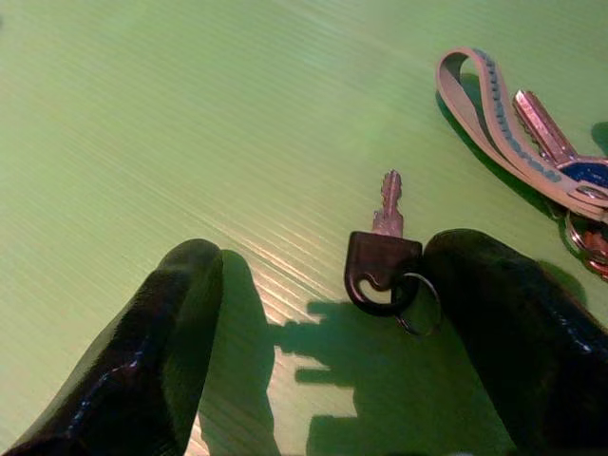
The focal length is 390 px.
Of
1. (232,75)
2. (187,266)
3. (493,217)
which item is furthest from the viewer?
(232,75)

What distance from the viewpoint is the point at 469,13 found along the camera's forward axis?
0.430ft

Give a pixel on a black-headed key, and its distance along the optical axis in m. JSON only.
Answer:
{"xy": [382, 255], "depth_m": 0.103}

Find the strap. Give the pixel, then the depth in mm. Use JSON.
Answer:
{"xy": [489, 108], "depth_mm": 104}

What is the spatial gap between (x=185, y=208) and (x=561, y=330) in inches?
3.99

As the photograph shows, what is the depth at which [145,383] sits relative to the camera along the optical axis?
58mm

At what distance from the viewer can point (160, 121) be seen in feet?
0.43

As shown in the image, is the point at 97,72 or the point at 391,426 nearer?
the point at 391,426

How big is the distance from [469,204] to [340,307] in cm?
4.7

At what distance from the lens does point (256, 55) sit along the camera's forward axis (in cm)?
13.5

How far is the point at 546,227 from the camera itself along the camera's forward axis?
10.6 centimetres

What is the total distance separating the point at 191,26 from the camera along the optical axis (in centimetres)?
14.2

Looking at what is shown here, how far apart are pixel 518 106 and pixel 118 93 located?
0.443 ft

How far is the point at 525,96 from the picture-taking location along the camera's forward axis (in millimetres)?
112

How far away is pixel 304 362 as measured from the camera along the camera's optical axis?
0.10m

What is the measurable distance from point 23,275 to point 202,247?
65mm

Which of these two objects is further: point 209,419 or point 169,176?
point 169,176

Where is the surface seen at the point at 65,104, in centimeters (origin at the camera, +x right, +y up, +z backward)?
(-9.0, 4.5, -14.0)

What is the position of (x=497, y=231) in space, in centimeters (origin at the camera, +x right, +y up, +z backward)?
(5.3, -0.1, -10.6)
